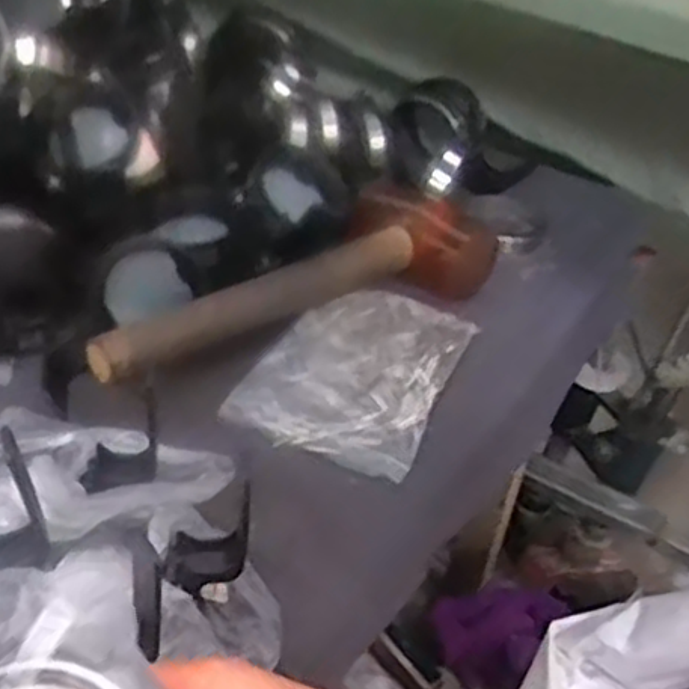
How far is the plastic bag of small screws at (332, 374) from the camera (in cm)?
60.8
